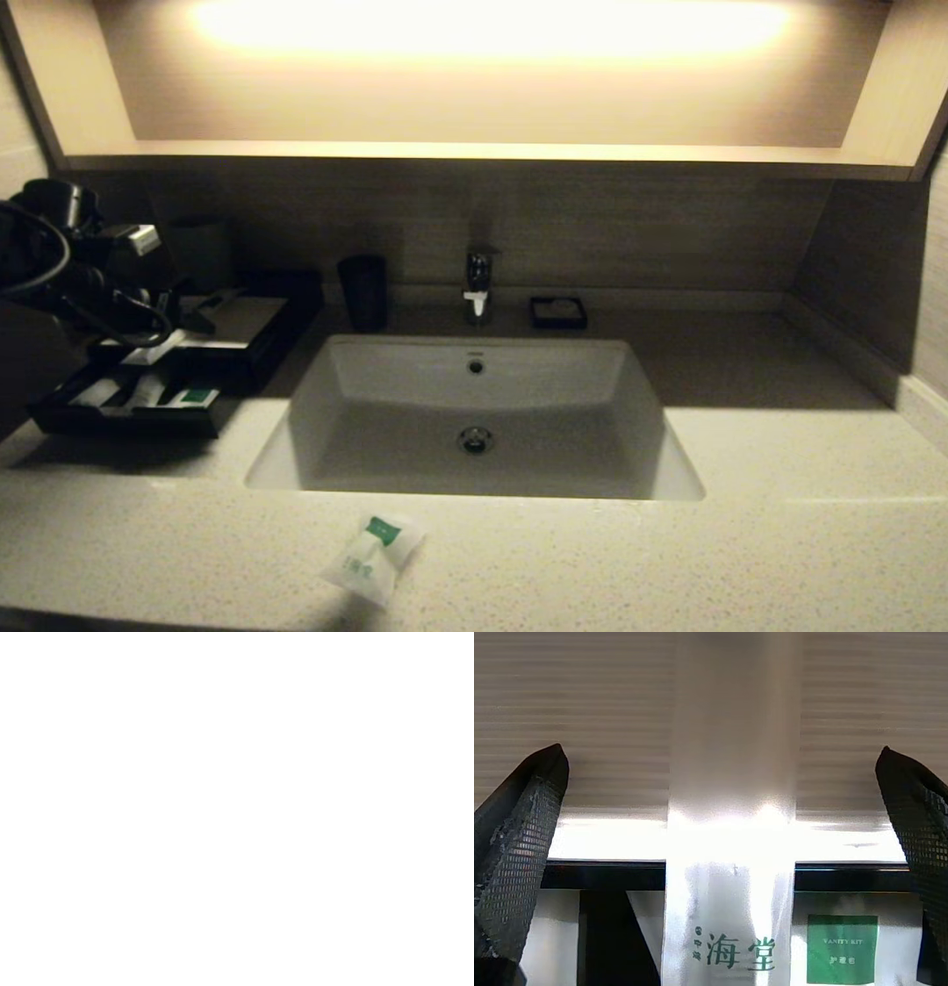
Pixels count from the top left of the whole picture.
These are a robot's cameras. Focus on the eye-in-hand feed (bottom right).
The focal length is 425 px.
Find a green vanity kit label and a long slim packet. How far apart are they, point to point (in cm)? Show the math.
Green vanity kit label: pixel (841, 949), depth ≈ 17.2 cm
Long slim packet: pixel (732, 804), depth ≈ 11.8 cm
Difference in the image plane ≈ 8.0 cm
Depth difference = 17.2 − 11.8 = 5.4 cm
Straight-line distance = √(difference in the image plane² + depth difference²) = √(8.0² + 5.4²) = 9.7 cm
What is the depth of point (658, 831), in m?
0.127
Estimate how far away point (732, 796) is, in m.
0.119
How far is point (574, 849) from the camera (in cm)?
12.7
